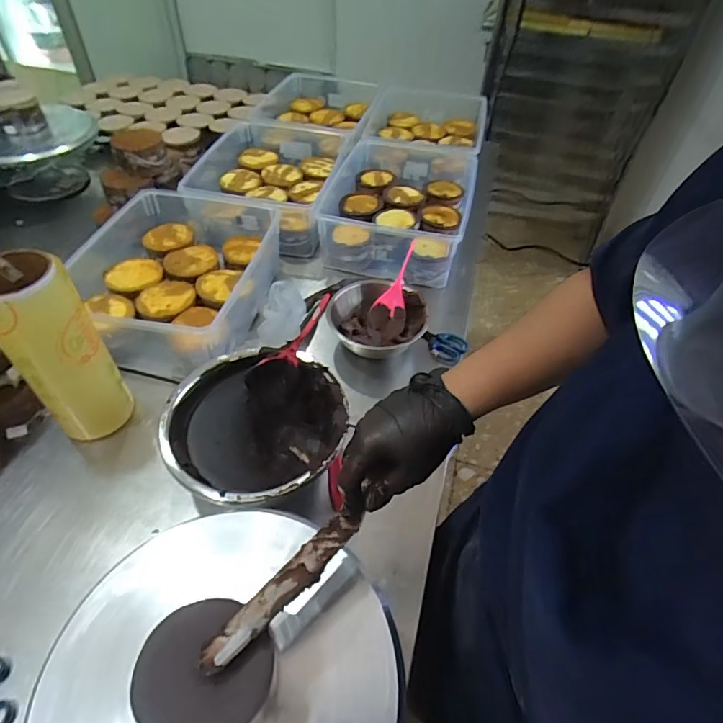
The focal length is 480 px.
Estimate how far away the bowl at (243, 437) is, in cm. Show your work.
Opposite edges: (159, 427), (349, 427)
True size ≈ 26.3 cm
Size in the image = 349 - 159 = 190 px
Depth = focal length × true size / size in the image = 480 × 26.3 / 190 = 66.4 cm
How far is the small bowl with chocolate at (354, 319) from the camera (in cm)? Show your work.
Opposite edges: (326, 318), (428, 318)
True size ≈ 17.4 cm
Size in the image = 428 - 326 = 102 px
Depth = focal length × true size / size in the image = 480 × 17.4 / 102 = 81.9 cm
